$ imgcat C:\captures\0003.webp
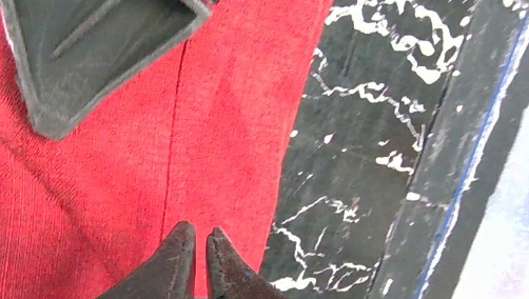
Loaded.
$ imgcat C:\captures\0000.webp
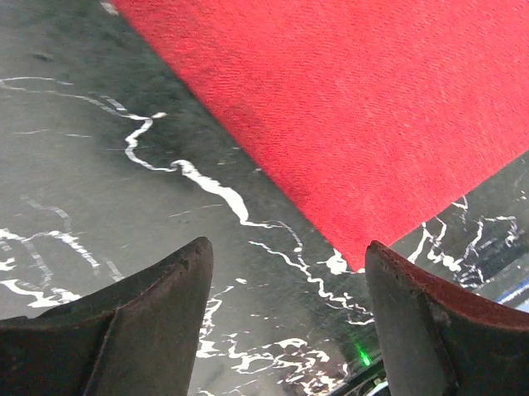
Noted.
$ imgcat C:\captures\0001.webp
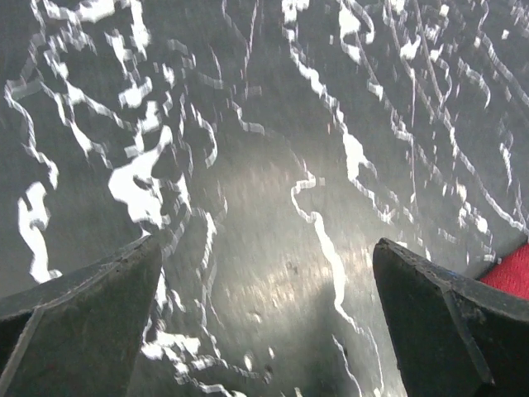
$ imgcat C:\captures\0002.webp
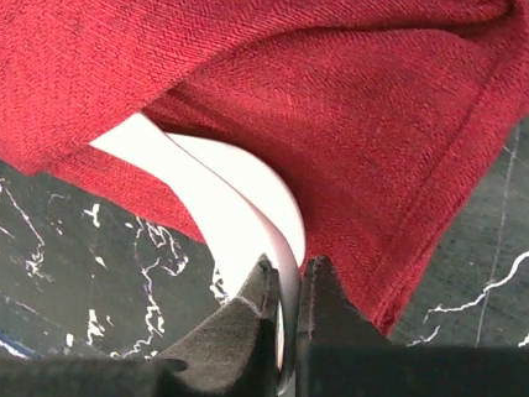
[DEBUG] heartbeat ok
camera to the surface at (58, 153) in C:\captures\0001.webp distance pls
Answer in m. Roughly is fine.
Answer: 0.20 meters.
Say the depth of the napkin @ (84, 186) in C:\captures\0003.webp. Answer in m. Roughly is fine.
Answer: 0.18 meters.
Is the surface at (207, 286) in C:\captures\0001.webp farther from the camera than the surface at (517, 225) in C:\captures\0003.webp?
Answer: Nope.
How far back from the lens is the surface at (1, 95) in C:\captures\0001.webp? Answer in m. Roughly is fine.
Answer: 0.21 meters.
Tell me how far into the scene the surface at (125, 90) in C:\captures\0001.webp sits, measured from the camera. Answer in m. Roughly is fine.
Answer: 0.22 meters.
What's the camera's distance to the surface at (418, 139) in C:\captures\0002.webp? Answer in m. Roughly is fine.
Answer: 0.15 meters.
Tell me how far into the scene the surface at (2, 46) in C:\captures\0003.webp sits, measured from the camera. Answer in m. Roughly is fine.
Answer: 0.16 meters.
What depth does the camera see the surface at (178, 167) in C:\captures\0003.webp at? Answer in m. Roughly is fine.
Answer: 0.21 meters.
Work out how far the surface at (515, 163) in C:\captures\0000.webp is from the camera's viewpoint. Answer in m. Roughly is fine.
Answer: 0.22 meters.
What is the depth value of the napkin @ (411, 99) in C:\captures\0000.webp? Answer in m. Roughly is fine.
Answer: 0.16 meters.
